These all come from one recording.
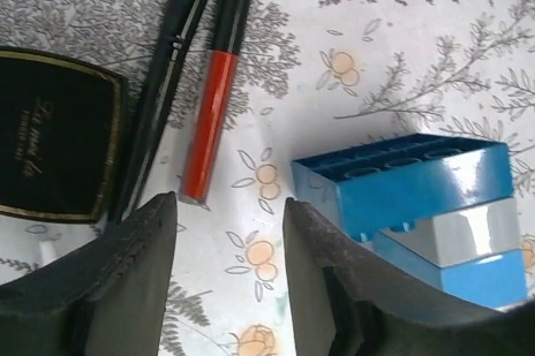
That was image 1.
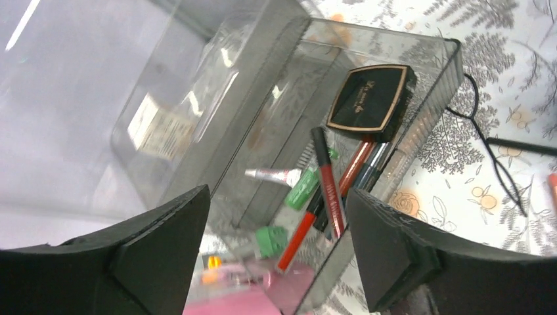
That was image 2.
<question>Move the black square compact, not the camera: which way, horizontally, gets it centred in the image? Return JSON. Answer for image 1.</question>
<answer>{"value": "right"}</answer>
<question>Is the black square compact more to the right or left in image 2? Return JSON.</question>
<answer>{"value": "right"}</answer>
